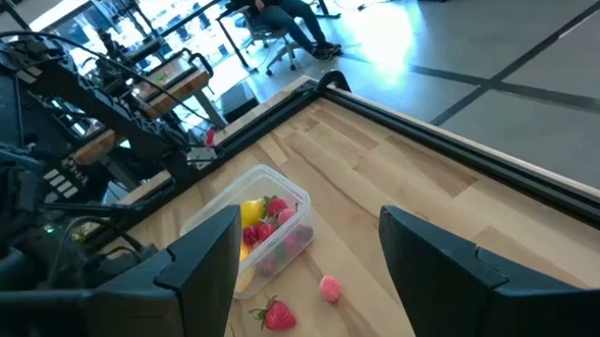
The 3D distance between the point at <35, 61> and the point at <226, 80> comes to 3.47 meters.
From the lens, the point at <464, 317> is about 0.07 meters away.
In the depth comparison of the point at <260, 64> and the point at <279, 26>, the closer one is the point at <279, 26>.
Measured from the camera, the point at <226, 80> sits behind the point at <454, 209> by 3.38 meters.
From the lens, the point at <111, 179> is about 1.87 meters away.
The point at <35, 61> is at a depth of 0.43 meters.
The straight-line distance between the point at <464, 317> and the point at <279, 26> is 3.61 meters.
